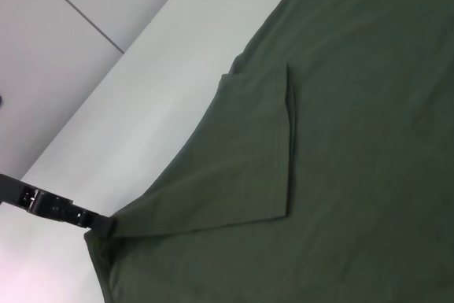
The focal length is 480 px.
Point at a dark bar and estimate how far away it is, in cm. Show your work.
Location: (98, 223)
Endpoints: (50, 219), (58, 195)
Span in pixels = √((58 − 50)² + (219 − 195)²) = 25 px
Physical span ≈ 2.4 cm
Depth = focal length × physical span / span in pixels = 480 × 2.4 / 25 = 46.1 cm
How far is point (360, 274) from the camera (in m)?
0.343
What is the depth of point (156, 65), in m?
0.728
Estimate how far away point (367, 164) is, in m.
0.392
